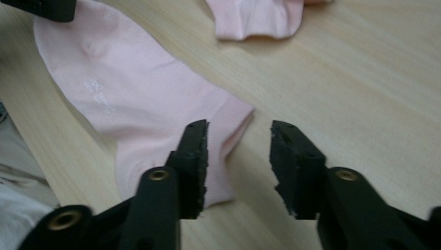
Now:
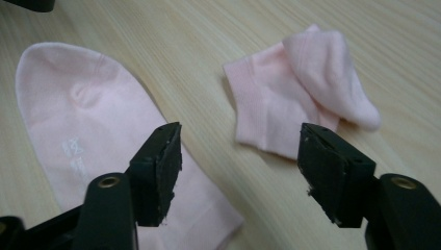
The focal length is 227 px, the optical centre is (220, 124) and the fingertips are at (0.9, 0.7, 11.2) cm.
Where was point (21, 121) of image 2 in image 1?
[44, 66]
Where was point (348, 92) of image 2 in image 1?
out of view
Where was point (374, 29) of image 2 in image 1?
out of view
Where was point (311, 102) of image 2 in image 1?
out of view
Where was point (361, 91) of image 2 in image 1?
out of view
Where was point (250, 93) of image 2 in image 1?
[224, 2]
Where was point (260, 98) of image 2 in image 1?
[232, 2]
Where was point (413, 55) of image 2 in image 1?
out of view
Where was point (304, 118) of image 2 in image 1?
[270, 3]
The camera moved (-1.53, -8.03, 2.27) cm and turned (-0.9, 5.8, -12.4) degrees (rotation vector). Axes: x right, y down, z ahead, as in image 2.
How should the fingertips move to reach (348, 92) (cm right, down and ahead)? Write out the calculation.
Match in image 1: out of view, so can't triangulate
Depth ≈ 12.7 cm
Right of the camera = (x − centre x) × depth / focal length = (348 − 220) × 12.7 / 227 = 7.2 cm
Down from the camera = (y − centre y) × depth / focal length = (92 − 124) × 12.7 / 227 = -1.8 cm
Offset = (right, down, depth) − fingertips = (7.2, -1.8, 12.7) − (0.9, 0.7, 11.2) = (6.3, -2.5, 1.5) cm
Would the fingertips close on that exact spot? no
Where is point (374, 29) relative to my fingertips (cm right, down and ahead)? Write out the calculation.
Match in image 1: out of view, so can't triangulate
Depth ≈ 19.4 cm
Right of the camera ≈ 13.4 cm
Down from the camera ≈ -8.2 cm
Offset = (right, down, depth) − fingertips = (13.4, -8.2, 19.4) − (0.9, 0.7, 11.2) = (12.5, -8.9, 8.2) cm
Would the fingertips close on that exact spot? no
